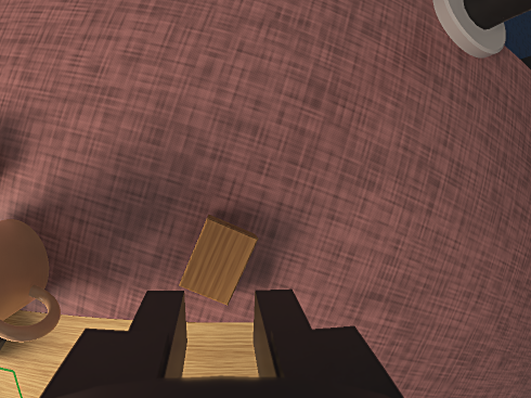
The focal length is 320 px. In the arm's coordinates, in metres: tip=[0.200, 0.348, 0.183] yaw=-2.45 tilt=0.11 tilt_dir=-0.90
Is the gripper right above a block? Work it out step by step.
Block: pixel (218, 259)
Going straight down, the gripper lands at: (219, 256)
Offset right in the picture ≈ -0.001 m
Offset up in the picture ≈ -0.002 m
Picture right, in the arm's axes = (cos(yaw), sin(yaw)) = (cos(-2.45), sin(-2.45)) = (-0.770, -0.638)
Picture up, in the arm's axes = (-sin(yaw), cos(yaw)) = (0.638, -0.770)
Move = offset right × picture right + offset up × picture up = -0.001 × (-0.770, -0.638) + (-0.002) × (0.638, -0.770) = (-0.001, 0.002) m
New position = tip + move = (0.200, 0.348) + (-0.001, 0.002) = (0.199, 0.350) m
Distance to move = √((-0.001)² + 0.002²) = 0.002 m
Lined up (within 0.02 m)? 0.002 < 0.02, so yes
